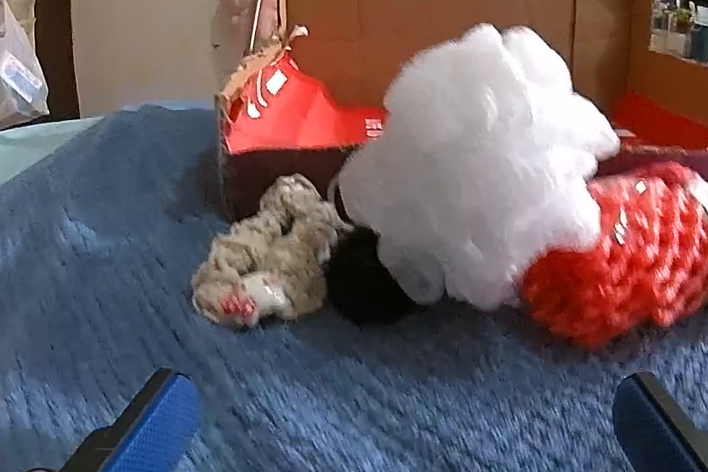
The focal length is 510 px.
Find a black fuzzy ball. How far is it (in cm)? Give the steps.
Pixel: (366, 280)
Endpoints: (337, 245), (386, 324)
Apparent size = √((386 − 337)² + (324 − 245)²) = 93 px
Real size ≈ 3.4 cm
Depth = focal length × real size ÷ apparent size = 510 × 3.4 ÷ 93 = 18.6 cm
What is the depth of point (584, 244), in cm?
14.2
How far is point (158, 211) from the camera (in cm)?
24.7
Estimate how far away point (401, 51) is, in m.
0.458
